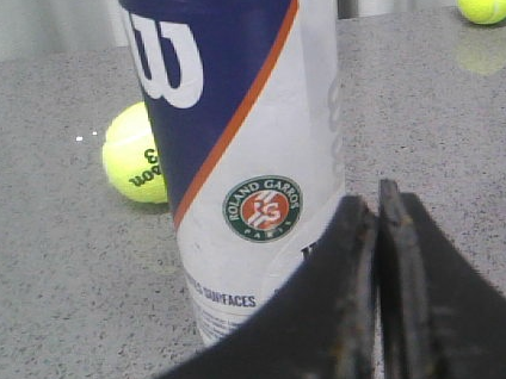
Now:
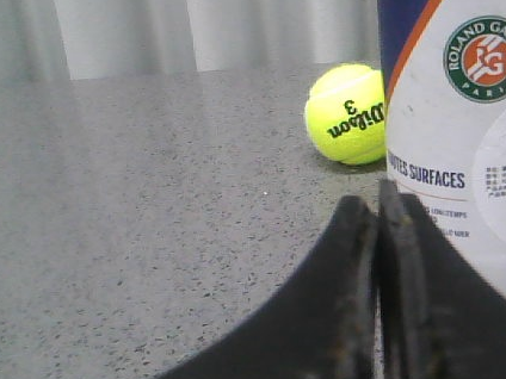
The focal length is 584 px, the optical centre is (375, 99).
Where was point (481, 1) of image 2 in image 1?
[253, 166]
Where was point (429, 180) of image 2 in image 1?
[222, 301]
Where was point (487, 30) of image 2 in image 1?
[262, 187]
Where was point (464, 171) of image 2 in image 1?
[254, 294]
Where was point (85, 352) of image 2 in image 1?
out of view
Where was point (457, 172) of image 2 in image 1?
[248, 295]
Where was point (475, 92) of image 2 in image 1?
[256, 235]
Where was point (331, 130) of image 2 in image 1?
[133, 180]
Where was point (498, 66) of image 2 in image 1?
[275, 213]
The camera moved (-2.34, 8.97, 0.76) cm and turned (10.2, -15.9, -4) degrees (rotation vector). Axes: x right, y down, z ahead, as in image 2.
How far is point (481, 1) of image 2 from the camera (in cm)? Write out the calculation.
Same point in image 1: (253, 166)
Lens distortion: small
With the camera's turn undone = (253, 166) rotated by (-10.2, 15.9, 4) degrees = (408, 270)
Shift in y = 270 - 1 = 269 px
Pixels from centre = 270 - 99 = 171 px
Depth = (focal length · move down - pixels from centre · move ahead) / shift = (584 · 8.97 - 171 · 0.76) / 269 = (5238.48 - 129.96) / 269 = 5108.52 / 269 = 19.0 cm
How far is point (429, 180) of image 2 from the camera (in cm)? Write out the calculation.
Same point in image 1: (222, 301)
Lens distortion: small
With the camera's turn undone = (222, 301) rotated by (-10.2, 15.9, 4) degrees = (364, 410)
Shift in y = 410 - 180 = 230 px
Pixels from centre = 410 - 99 = 311 px
Depth = (focal length · move down - pixels from centre · move ahead) / shift = (584 · 8.97 - 311 · 0.76) / 230 = (5238.48 - 236.36) / 230 = 5002.12 / 230 = 21.7 cm
